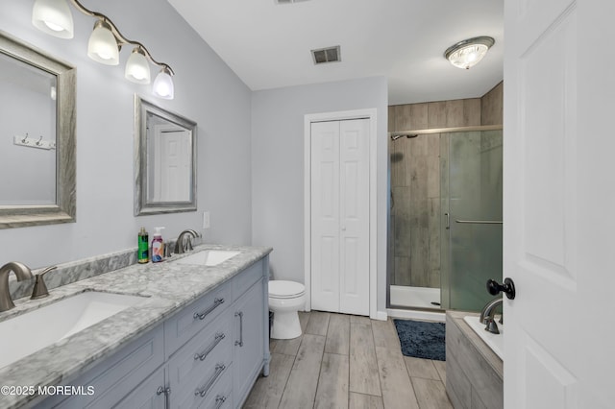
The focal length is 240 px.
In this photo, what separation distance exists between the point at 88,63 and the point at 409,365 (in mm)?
2638

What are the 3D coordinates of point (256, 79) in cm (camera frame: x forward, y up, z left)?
(257, 132, 54)

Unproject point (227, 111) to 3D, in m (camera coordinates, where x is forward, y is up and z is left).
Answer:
(2.29, 0.87, 0.75)

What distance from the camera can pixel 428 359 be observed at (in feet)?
6.19

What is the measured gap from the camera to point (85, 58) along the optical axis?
1.08m

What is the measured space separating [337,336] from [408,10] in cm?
260

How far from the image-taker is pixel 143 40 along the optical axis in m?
1.38

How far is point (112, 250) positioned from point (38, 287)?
1.21ft

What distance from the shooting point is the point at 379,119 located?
8.21 feet

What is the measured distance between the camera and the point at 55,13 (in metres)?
0.88

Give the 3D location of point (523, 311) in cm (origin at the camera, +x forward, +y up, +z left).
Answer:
(74, -32, -65)

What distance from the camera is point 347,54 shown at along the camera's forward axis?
7.03 feet

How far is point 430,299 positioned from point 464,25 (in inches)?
109

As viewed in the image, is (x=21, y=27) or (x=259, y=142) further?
(x=259, y=142)

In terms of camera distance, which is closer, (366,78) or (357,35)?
(357,35)

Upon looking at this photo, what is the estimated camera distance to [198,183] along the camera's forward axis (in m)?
1.88

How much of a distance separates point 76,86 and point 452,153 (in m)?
2.89

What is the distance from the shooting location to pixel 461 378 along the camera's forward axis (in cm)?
133

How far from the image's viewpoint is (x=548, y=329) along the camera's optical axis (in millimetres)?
622

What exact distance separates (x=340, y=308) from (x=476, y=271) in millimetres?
1434

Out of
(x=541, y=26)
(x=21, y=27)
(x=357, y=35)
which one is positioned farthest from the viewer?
(x=357, y=35)

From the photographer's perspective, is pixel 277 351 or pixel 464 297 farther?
pixel 464 297

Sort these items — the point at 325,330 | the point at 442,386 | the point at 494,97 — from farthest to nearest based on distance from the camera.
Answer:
the point at 494,97 > the point at 325,330 > the point at 442,386
